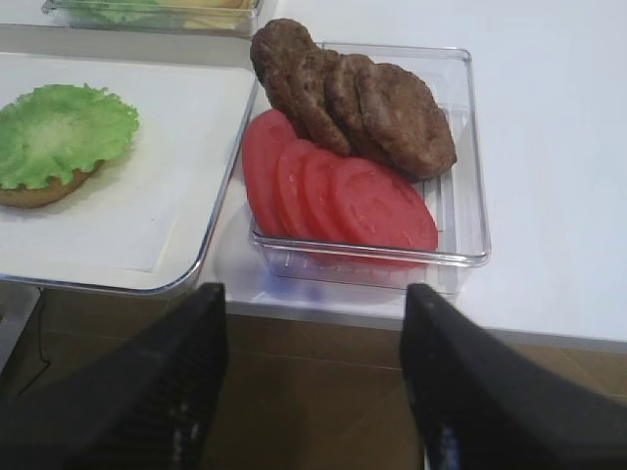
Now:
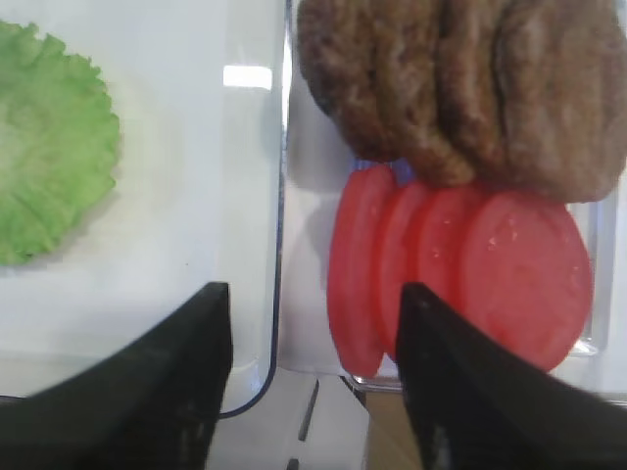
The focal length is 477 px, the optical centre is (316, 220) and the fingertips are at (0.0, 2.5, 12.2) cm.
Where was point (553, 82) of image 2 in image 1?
[387, 94]
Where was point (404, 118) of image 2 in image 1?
[303, 89]
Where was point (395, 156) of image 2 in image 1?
[300, 122]
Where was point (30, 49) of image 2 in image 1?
[98, 97]
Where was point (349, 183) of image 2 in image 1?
[258, 117]
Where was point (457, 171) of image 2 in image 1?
[336, 135]
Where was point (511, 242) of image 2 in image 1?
[372, 185]
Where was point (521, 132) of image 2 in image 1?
[368, 106]
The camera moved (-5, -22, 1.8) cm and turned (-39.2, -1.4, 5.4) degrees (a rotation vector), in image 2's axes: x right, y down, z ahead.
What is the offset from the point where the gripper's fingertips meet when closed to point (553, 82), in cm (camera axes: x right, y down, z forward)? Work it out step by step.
Match in image 1: (387, 94)
Lens distortion: small
Corrected for the turn = (387, 94) rotated by (39.2, 1.4, -5.4) degrees = (407, -453)
Parallax in y = -453 - 82 = -535 px
Pixels from centre = -453 - 220 = -673 px
Depth = (focal length * move down - pixels from centre * move ahead) / parallax = (477 * (-22) - (-673) * 1.8) / (-535) = (-10494 - (-1211.4)) / (-535) = -9282.6 / (-535) = 17.4 cm
Right of the camera = (x - centre x) * depth / focal length = (553 - 316) * 17.4 / 477 = 8.6 cm
Down from the camera = (y - centre y) * depth / focal length = (82 - 220) * 17.4 / 477 = -5.0 cm
Offset = (right, down, depth) - fingertips = (8.6, -5.0, 17.4) - (0.0, 2.5, 12.2) = (8.6, -7.5, 5.2) cm
Would the fingertips close on that exact spot? no
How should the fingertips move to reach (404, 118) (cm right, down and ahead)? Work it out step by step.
Match in image 1: (303, 89)
Lens distortion: small
Corrected for the turn = (303, 89) rotated by (39.2, 1.4, -5.4) degrees = (267, -445)
Parallax in y = -445 - 118 = -563 px
Pixels from centre = -445 - 220 = -665 px
Depth = (focal length * move down - pixels from centre * move ahead) / parallax = (477 * (-22) - (-665) * 1.8) / (-563) = (-10494 - (-1197)) / (-563) = -9297 / (-563) = 16.5 cm
Right of the camera = (x - centre x) * depth / focal length = (404 - 316) * 16.5 / 477 = 3.0 cm
Down from the camera = (y - centre y) * depth / focal length = (118 - 220) * 16.5 / 477 = -3.5 cm
Offset = (right, down, depth) - fingertips = (3.0, -3.5, 16.5) - (0.0, 2.5, 12.2) = (3.0, -6.0, 4.3) cm
Would the fingertips close on that exact spot? no
